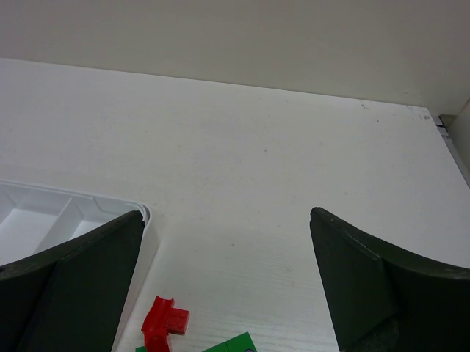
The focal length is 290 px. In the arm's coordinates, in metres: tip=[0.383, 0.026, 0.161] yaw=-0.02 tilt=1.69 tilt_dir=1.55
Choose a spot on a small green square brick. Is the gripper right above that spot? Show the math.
Small green square brick: at (242, 342)
Where the gripper would land: (224, 321)
Error right in the image ≈ 0.013 m
Error up in the image ≈ -0.022 m
Image right, in the arm's axes = (cos(yaw), sin(yaw)) = (cos(-0.02), sin(-0.02)) = (1.000, -0.020)
Image up, in the arm's axes = (-sin(yaw), cos(yaw)) = (0.020, 1.000)
Move = error right × image right + error up × image up = 0.013 × (1.000, -0.020) + (-0.022) × (0.020, 1.000) = (0.013, -0.022) m
Target = tip + move = (0.383, 0.026) + (0.013, -0.022) = (0.396, 0.004) m
Distance to move = √(0.013² + (-0.022)²) = 0.026 m
Lined up (within 0.02 m)? 0.026 ≥ 0.02, so no
